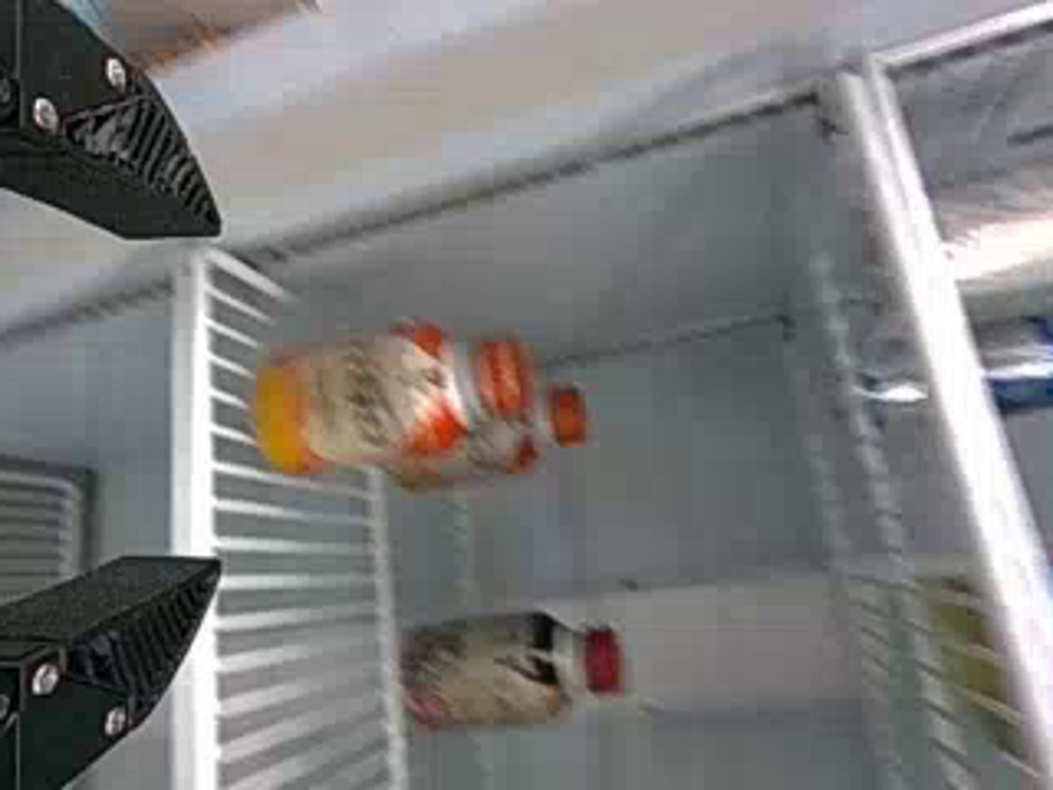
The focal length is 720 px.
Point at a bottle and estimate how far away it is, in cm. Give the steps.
Position in the image: (495, 669)
Opposite edges: (406, 676), (620, 662)
Span in pixels = sqrt((620 - 406)^2 + (676 - 662)^2) = 214 px
Physical span: about 12.4 cm
Depth = focal length * physical span / span in pixels = 720 * 12.4 / 214 = 41.7 cm
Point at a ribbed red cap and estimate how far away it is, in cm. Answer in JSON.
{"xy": [600, 640], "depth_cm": 40.7}
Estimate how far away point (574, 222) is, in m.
0.37
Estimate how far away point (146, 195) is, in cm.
15.7
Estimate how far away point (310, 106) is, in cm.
27.5
